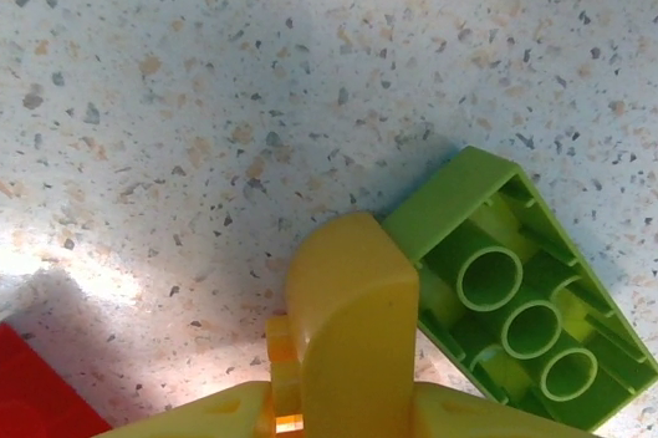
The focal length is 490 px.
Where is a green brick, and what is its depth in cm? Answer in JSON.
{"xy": [519, 311], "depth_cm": 9.3}
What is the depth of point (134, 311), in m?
0.101
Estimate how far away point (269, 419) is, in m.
0.084
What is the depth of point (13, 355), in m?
0.093
